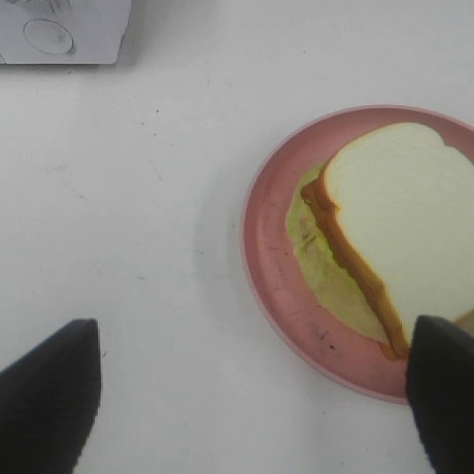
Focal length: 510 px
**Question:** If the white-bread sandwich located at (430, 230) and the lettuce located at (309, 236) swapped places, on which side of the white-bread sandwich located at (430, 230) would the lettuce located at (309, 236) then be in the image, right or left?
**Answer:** right

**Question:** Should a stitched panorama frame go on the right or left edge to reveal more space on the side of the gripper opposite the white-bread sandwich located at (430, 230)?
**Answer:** left

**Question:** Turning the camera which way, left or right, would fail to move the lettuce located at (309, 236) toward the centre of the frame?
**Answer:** left

